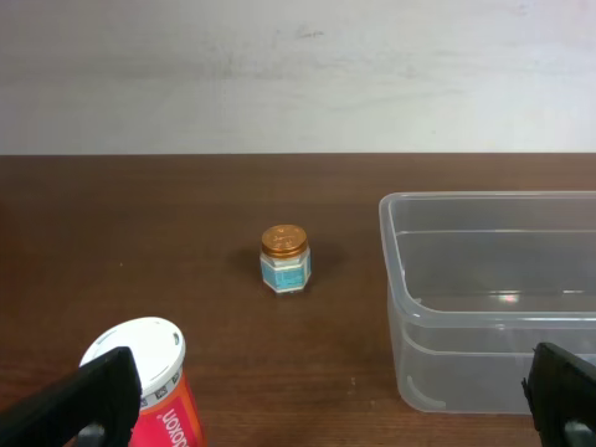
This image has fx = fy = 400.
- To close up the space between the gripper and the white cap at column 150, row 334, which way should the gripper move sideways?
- Left
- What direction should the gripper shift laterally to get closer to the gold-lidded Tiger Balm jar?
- Left
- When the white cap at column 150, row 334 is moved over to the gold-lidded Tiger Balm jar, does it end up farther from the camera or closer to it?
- Farther
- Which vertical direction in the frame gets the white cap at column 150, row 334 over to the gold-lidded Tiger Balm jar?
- Up
